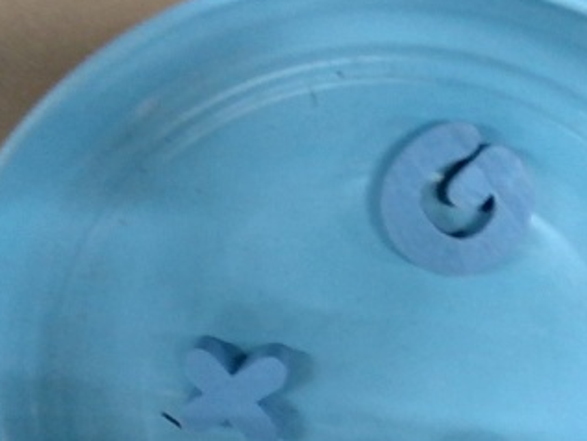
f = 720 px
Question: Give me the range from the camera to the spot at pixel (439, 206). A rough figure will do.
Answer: Roughly 15 centimeters from the viewpoint.

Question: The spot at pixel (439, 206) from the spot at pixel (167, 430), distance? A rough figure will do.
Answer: 9 centimeters or so.

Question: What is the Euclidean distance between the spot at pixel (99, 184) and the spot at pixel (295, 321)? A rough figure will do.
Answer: approx 5 centimeters

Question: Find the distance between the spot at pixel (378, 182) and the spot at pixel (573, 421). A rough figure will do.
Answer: Looks like 7 centimeters.

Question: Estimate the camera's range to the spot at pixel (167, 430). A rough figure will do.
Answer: The spot at pixel (167, 430) sits about 18 centimeters away.

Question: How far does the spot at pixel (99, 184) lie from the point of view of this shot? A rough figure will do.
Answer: 16 centimeters.

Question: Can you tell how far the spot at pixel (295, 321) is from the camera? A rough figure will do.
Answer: Looks like 17 centimeters.

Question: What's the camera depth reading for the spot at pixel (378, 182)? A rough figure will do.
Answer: Maybe 16 centimeters.

